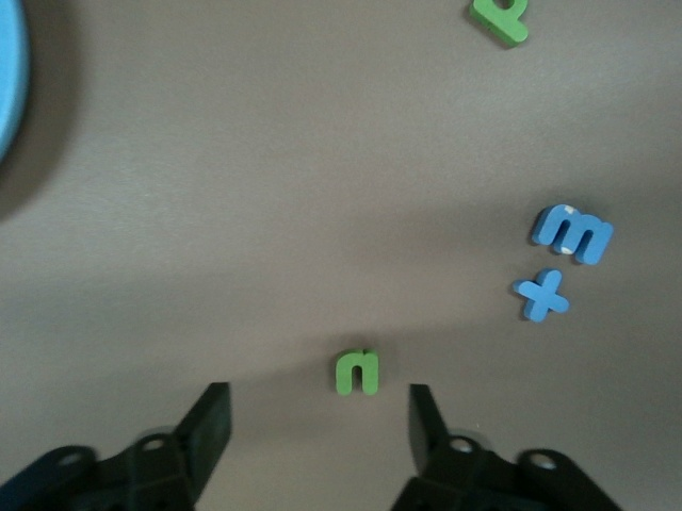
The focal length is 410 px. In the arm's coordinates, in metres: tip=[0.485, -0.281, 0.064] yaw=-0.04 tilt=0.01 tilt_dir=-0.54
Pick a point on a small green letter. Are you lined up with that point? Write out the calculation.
Small green letter: at (366, 359)
Spot straight below the gripper: (324, 358)
Gap right in the picture ≈ 0.022 m
Gap up in the picture ≈ 0.002 m
Picture right, in the arm's axes = (cos(yaw), sin(yaw)) = (cos(-0.04), sin(-0.04)) = (0.999, -0.040)
Picture up, in the arm's axes = (-sin(yaw), cos(yaw)) = (0.040, 0.999)
Move = gap right * picture right + gap up * picture up = 0.022 * (0.999, -0.040) + 0.002 * (0.040, 0.999) = (0.022, 0.001) m
Goal = tip + move = (0.485, -0.281) + (0.022, 0.001) = (0.507, -0.280) m
Length of the move = sqrt(0.022^2 + 0.001^2) = 0.022 m
Lined up (within 0.02 m)? 0.022 >= 0.02, so no
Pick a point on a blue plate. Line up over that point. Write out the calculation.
Blue plate: at (17, 95)
Spot straight below the gripper: (324, 358)
Gap right in the picture ≈ -0.137 m
Gap up in the picture ≈ 0.138 m
Picture right, in the arm's axes = (cos(yaw), sin(yaw)) = (cos(-0.04), sin(-0.04)) = (0.999, -0.040)
Picture up, in the arm's axes = (-sin(yaw), cos(yaw)) = (0.040, 0.999)
Move = gap right * picture right + gap up * picture up = -0.137 * (0.999, -0.040) + 0.138 * (0.040, 0.999) = (-0.131, 0.143) m
Goal = tip + move = (0.485, -0.281) + (-0.131, 0.143) = (0.354, -0.138) m
Length of the move = sqrt((-0.131)^2 + 0.143^2) = 0.194 m
Lined up already (within 0.02 m)? 0.194 >= 0.02, so no
